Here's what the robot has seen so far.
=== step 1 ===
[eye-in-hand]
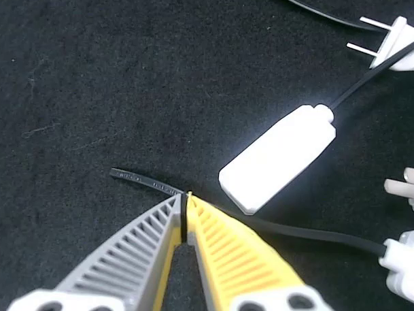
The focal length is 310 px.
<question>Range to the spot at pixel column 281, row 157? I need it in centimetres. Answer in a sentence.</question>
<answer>Its depth is about 12.2 centimeters.</answer>
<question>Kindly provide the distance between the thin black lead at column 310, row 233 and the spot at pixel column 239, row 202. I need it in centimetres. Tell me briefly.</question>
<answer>About 4.2 centimeters, straight-line.</answer>
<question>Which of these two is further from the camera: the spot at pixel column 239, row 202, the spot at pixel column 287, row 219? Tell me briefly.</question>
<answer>Probably the spot at pixel column 287, row 219.</answer>
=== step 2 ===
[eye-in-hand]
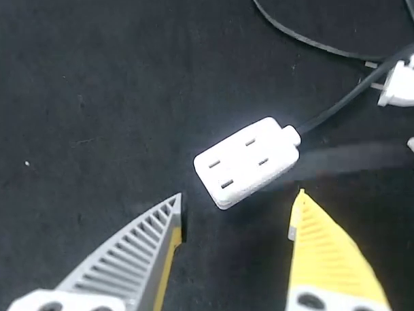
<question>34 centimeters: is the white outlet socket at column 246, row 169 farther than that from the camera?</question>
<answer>no</answer>
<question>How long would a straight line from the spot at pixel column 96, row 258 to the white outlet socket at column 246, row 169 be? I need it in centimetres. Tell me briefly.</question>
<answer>About 8.7 centimeters.</answer>
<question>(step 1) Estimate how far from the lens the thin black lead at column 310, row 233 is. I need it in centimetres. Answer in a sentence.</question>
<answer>It's about 14.1 centimeters away.</answer>
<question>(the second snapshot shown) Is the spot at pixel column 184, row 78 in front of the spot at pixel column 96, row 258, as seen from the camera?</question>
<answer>no</answer>
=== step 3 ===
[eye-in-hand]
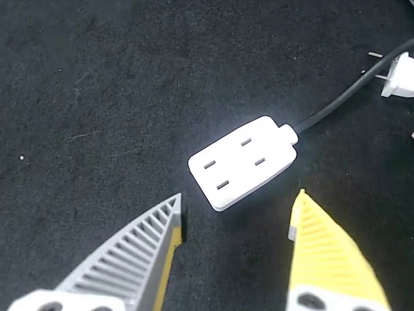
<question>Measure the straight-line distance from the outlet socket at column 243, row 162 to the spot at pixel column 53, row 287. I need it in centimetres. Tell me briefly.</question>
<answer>Approximately 11.8 centimeters.</answer>
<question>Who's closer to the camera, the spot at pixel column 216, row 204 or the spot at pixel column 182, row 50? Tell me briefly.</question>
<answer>Should be the spot at pixel column 216, row 204.</answer>
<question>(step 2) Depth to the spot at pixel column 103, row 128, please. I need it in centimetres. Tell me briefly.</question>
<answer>Approximately 18.6 centimeters.</answer>
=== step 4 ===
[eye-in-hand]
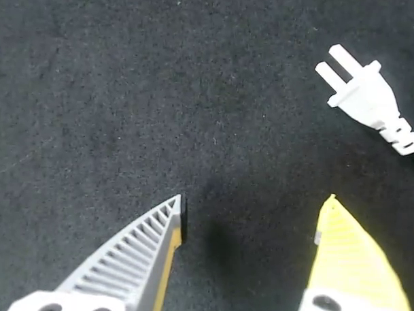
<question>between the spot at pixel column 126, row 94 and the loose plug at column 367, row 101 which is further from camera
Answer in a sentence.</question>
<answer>That's the spot at pixel column 126, row 94.</answer>
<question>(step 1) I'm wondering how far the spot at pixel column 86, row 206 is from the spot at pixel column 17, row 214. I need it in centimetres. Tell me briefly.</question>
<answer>3.6 centimeters or so.</answer>
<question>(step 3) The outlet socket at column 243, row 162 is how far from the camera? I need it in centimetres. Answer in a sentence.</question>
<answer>It's about 15.2 centimeters away.</answer>
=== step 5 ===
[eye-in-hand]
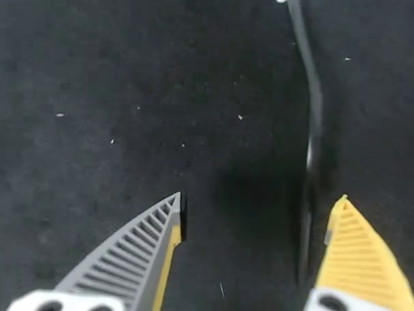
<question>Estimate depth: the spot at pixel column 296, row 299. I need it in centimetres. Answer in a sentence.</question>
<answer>Its depth is about 14.4 centimeters.</answer>
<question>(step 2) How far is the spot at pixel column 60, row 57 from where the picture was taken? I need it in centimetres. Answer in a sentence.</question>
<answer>The depth is 20.1 centimeters.</answer>
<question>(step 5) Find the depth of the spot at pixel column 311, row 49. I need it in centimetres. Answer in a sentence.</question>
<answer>The camera is 13.2 centimeters from the spot at pixel column 311, row 49.</answer>
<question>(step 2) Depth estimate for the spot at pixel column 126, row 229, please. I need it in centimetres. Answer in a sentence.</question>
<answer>That's 10.1 centimeters.</answer>
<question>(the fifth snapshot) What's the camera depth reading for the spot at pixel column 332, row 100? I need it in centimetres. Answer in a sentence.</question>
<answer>It's 13.4 centimeters away.</answer>
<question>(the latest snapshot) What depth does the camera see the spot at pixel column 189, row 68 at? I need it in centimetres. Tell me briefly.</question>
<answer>13.5 centimeters or so.</answer>
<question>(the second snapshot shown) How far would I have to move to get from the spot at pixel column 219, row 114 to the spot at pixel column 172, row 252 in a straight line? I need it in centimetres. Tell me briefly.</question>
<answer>Approximately 9.8 centimeters.</answer>
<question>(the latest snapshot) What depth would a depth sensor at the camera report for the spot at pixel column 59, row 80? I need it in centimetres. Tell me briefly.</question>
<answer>Looks like 13.9 centimeters.</answer>
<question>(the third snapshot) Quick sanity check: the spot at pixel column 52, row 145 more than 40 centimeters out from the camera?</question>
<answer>no</answer>
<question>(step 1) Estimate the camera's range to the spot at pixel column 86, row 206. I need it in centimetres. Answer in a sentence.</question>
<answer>Its depth is about 15.2 centimeters.</answer>
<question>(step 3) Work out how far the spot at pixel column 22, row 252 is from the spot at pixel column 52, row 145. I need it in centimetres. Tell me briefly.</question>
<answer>Close to 6.1 centimeters.</answer>
